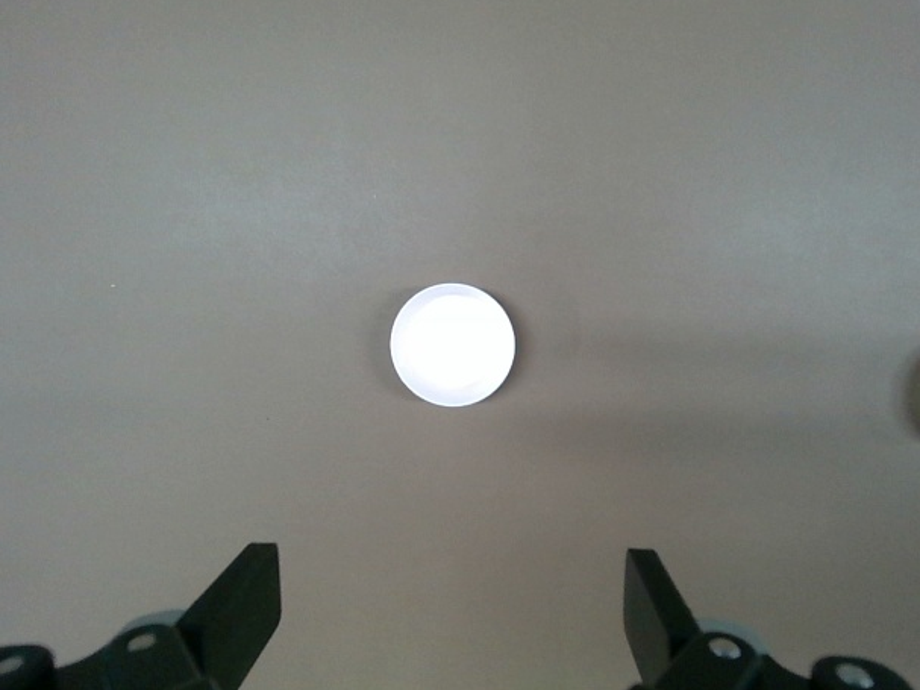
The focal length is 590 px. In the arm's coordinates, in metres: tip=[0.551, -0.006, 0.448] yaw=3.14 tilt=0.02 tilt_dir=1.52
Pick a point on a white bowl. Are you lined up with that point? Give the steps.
White bowl: pixel (453, 345)
Spot straight below the gripper: (480, 374)
Error right in the picture ≈ -0.027 m
Error up in the picture ≈ 0.030 m
Picture right, in the arm's axes = (cos(yaw), sin(yaw)) = (cos(3.14), sin(3.14)) = (-1.000, 0.002)
Picture up, in the arm's axes = (-sin(yaw), cos(yaw)) = (-0.002, -1.000)
Move = error right × picture right + error up × picture up = -0.027 × (-1.000, 0.002) + 0.030 × (-0.002, -1.000) = (0.027, -0.030) m
New position = tip + move = (0.551, -0.006) + (0.027, -0.030) = (0.578, -0.036) m
Length of the move = √(0.027² + (-0.030)²) = 0.040 m
Lined up (within 0.02 m)? 0.040 ≥ 0.02, so no
